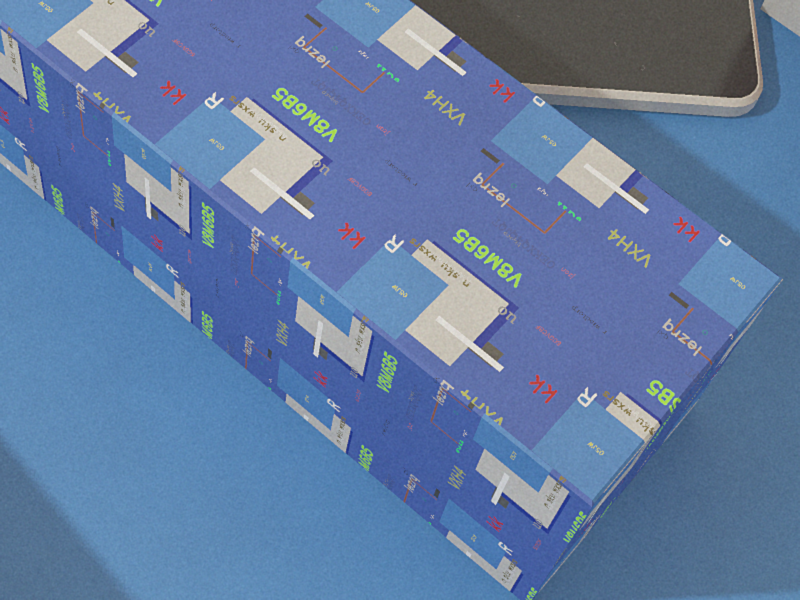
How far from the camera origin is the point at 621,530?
0.39 metres

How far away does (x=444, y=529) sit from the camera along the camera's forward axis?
38.3 centimetres

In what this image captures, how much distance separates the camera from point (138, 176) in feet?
1.19

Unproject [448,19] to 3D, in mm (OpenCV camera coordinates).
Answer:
(14, -81, 450)

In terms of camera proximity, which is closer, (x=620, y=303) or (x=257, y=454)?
(x=620, y=303)

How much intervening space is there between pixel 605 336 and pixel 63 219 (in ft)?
0.52

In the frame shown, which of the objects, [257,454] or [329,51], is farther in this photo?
[257,454]

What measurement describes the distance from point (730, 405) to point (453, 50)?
0.405ft

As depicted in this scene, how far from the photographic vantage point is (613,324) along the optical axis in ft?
1.10

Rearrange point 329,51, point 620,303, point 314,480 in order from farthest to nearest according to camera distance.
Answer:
point 314,480 → point 329,51 → point 620,303

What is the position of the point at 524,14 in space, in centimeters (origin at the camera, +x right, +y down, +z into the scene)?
(3.6, -8.3, 45.4)

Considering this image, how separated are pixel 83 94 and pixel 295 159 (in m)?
0.05

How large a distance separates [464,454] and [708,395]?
98 mm

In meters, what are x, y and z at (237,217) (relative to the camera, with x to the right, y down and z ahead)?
(-0.035, -0.018, 0.339)

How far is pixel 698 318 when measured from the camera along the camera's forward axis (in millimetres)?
340

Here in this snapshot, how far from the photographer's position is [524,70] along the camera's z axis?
0.45 meters

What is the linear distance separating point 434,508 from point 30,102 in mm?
138

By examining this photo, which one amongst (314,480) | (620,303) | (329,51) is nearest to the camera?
(620,303)

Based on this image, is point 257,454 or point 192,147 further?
point 257,454

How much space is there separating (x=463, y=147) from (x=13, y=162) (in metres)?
0.13

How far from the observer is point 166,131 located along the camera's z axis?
1.137 feet

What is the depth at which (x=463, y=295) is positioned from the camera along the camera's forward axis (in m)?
0.34

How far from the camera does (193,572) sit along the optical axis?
1.233ft
